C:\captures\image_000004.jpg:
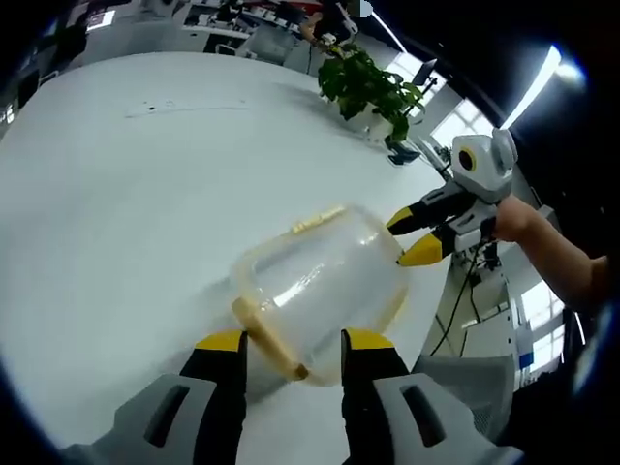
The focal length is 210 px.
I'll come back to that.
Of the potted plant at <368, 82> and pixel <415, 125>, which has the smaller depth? The potted plant at <368, 82>
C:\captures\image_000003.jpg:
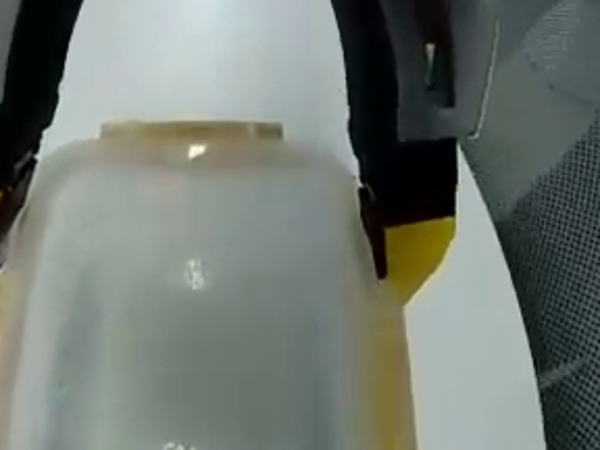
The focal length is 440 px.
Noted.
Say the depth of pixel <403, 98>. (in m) 0.095m
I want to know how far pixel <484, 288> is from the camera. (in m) 0.217m
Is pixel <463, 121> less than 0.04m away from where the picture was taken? No
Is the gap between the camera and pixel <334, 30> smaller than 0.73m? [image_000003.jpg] Yes
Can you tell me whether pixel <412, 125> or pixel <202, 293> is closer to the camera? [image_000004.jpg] Pixel <202, 293>
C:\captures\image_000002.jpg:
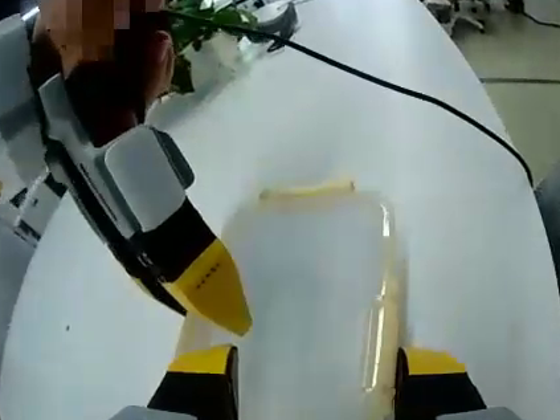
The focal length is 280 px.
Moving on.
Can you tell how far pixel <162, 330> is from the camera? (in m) 0.253m
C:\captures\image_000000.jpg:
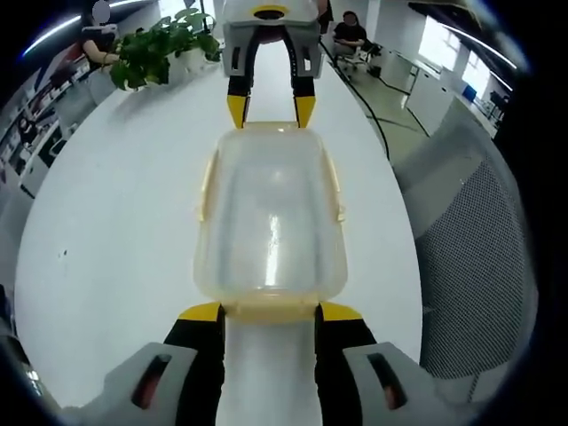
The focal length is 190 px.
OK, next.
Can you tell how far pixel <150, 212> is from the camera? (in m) 0.218m
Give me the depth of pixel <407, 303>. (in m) 0.168m
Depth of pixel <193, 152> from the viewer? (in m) 0.273m
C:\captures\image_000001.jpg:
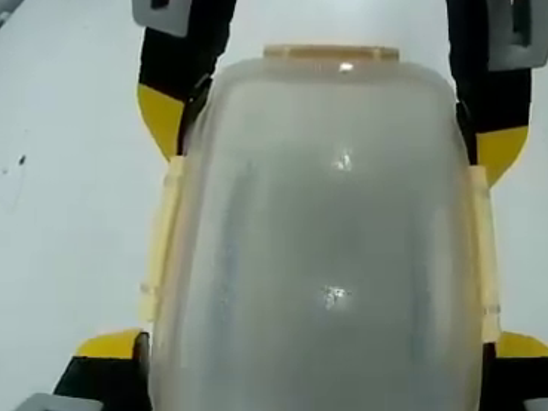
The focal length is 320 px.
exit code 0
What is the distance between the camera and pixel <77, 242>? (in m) 0.198m
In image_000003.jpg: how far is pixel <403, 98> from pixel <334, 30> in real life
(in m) 0.289m
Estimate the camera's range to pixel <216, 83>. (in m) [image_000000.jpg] 0.413m
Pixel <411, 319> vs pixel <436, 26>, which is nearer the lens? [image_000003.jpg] Pixel <436, 26>
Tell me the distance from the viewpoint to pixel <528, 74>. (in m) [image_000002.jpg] 1.217m
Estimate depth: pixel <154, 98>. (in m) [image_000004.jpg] 0.253m
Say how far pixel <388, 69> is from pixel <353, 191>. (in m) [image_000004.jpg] 6.167m
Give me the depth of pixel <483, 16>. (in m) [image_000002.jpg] 1.885m
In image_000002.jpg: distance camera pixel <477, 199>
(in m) 0.188m
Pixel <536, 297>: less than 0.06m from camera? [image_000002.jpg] No
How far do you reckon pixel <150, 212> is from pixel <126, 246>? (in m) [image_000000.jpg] 0.061m
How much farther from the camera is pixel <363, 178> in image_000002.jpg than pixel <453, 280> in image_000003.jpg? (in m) 0.039m
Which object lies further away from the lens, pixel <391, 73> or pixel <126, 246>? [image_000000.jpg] Pixel <391, 73>
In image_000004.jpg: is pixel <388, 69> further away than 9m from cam No
